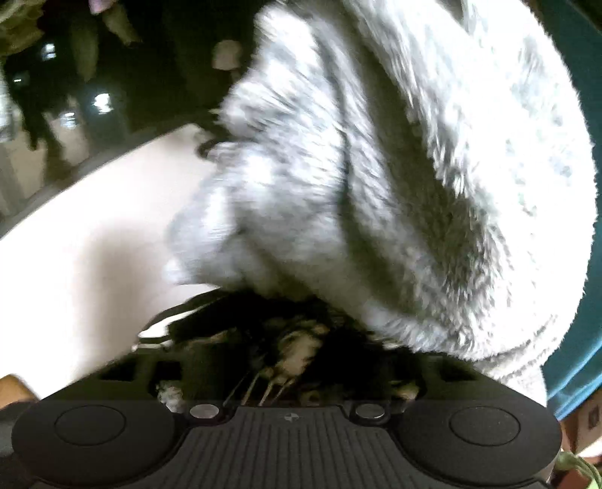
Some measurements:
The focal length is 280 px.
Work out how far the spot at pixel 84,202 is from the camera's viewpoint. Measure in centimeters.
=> Estimated at 96.8 centimeters.
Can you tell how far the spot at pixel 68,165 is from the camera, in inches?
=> Somewhere near 38.9 inches.
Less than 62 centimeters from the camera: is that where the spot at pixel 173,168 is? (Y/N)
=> N
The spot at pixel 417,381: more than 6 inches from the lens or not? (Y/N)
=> N
